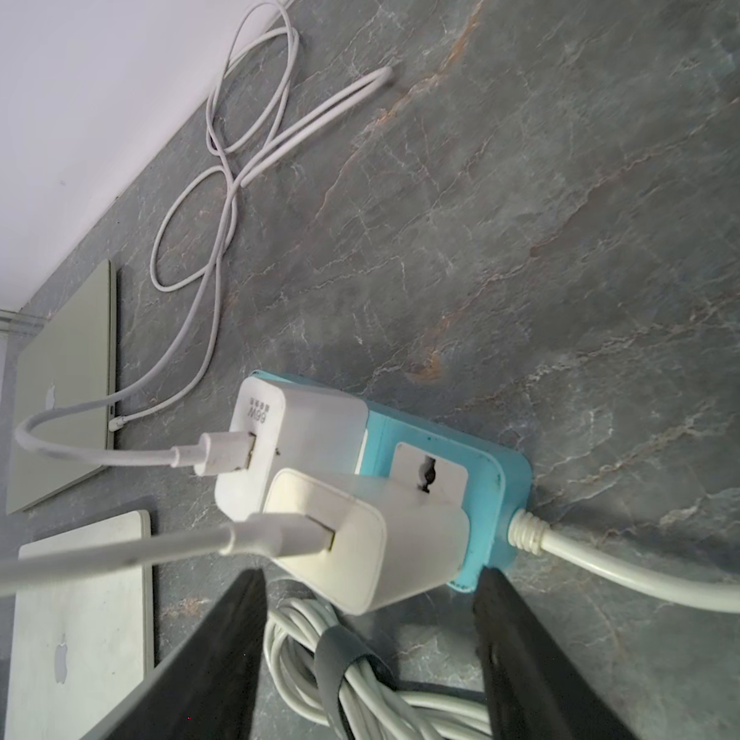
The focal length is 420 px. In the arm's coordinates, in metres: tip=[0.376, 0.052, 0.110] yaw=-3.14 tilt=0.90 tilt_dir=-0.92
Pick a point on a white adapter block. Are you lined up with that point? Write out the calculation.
White adapter block: at (308, 422)
Where the gripper would land, going straight down: (483, 548)
Error right in the image: about -0.050 m
Error up in the image: about 0.041 m
Image right, in the arm's axes = (cos(yaw), sin(yaw)) = (cos(-3.14), sin(-3.14)) = (-1.000, -0.002)
Image up, in the arm's axes = (-sin(yaw), cos(yaw)) = (0.002, -1.000)
Move = error right * image right + error up * image up = -0.050 * (-1.000, -0.002) + 0.041 * (0.002, -1.000) = (0.050, -0.041) m
Goal = tip + move = (0.376, 0.052) + (0.050, -0.041) = (0.426, 0.011) m
Distance to move = sqrt(0.050^2 + (-0.041)^2) = 0.065 m
Lined up (within 0.02 m)? 0.065 >= 0.02, so no
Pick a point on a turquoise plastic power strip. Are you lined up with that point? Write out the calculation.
Turquoise plastic power strip: at (496, 466)
Where the gripper would land, going straight down: (483, 548)
Error right in the image: about 0.006 m
Error up in the image: about 0.027 m
Image right, in the arm's axes = (cos(yaw), sin(yaw)) = (cos(-3.14), sin(-3.14)) = (-1.000, -0.002)
Image up, in the arm's axes = (-sin(yaw), cos(yaw)) = (0.002, -1.000)
Move = error right * image right + error up * image up = 0.006 * (-1.000, -0.002) + 0.027 * (0.002, -1.000) = (-0.006, -0.027) m
Goal = tip + move = (0.376, 0.052) + (-0.006, -0.027) = (0.370, 0.025) m
Distance to move = sqrt((-0.006)^2 + (-0.027)^2) = 0.028 m
Lined up (within 0.02 m)? 0.028 >= 0.02, so no
